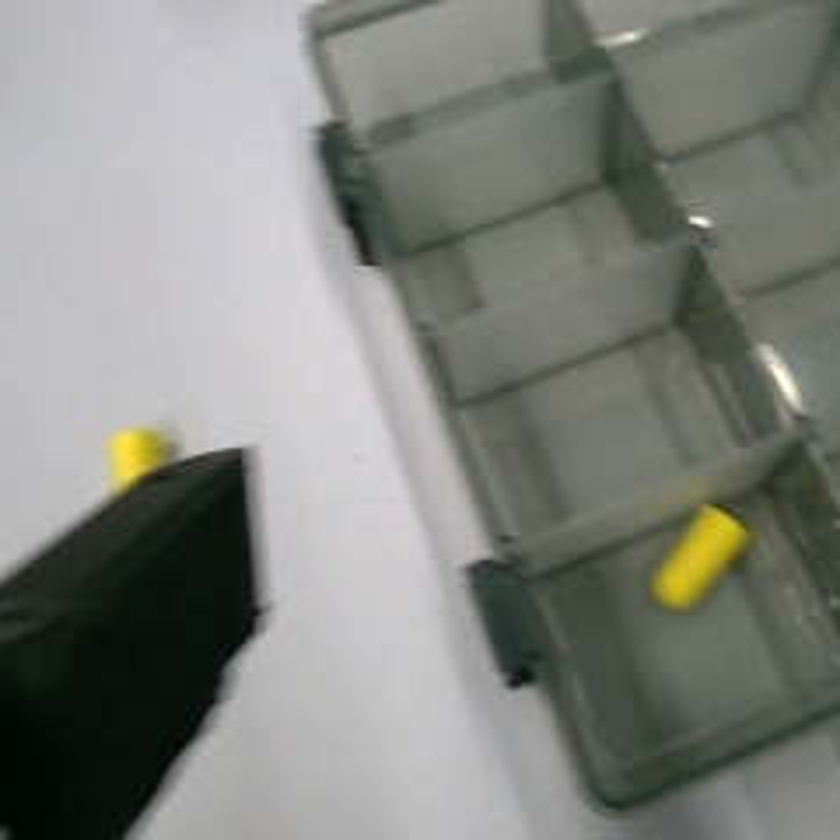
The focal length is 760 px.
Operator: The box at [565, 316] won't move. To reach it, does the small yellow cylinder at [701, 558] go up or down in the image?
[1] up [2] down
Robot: [1] up
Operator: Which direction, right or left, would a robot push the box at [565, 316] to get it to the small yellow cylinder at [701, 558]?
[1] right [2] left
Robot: [1] right
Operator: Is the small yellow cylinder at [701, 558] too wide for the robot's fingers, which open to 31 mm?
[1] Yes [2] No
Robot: [2] No
